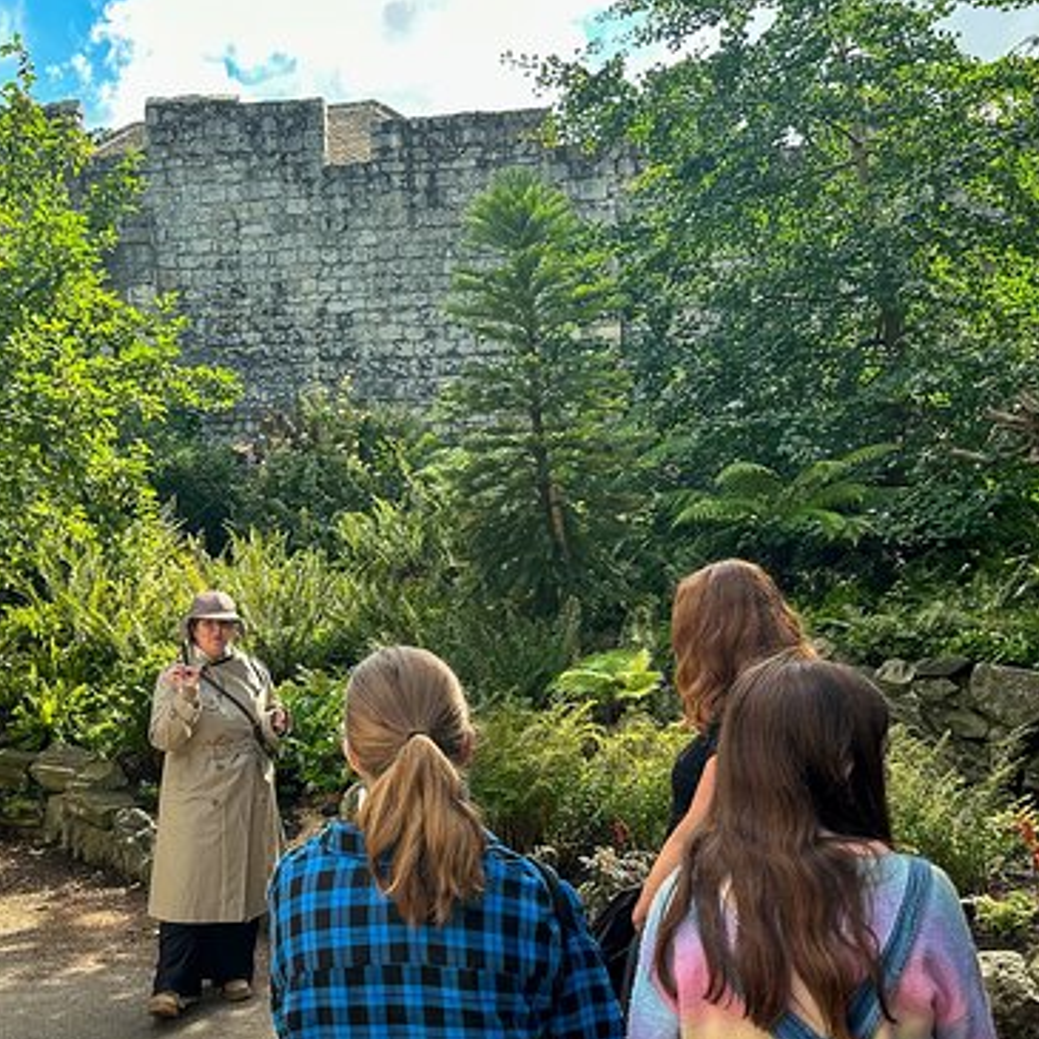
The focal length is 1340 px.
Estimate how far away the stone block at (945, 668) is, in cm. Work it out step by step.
Edges: (914, 667), (972, 667)
Physical size ≈ 36.3 cm
Size in pixels = 972 − 914 = 58 px
Distance from the camera = focal length × physical size ÷ size in pixels = 1340 × 36.3 ÷ 58 = 838.7 cm
